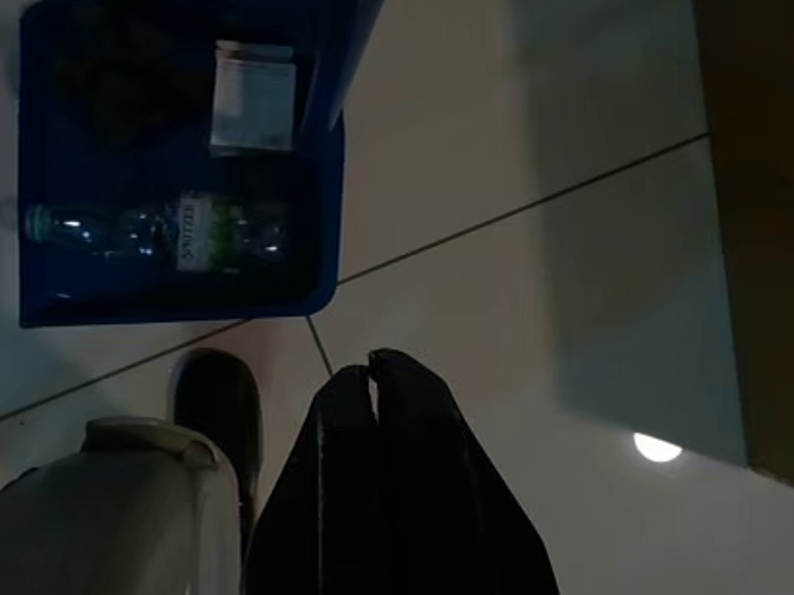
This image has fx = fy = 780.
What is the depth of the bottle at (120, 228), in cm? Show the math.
Physical size ≈ 20.3 cm
Edges: (23, 225), (286, 235)
Size in the image = √((286 − 23)² + (235 − 225)²) = 263 px
Distance from the camera = focal length × physical size ÷ size in the image = 780 × 20.3 ÷ 263 = 60.2 cm
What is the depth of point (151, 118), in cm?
61.0
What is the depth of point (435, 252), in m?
0.668
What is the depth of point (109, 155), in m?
0.649
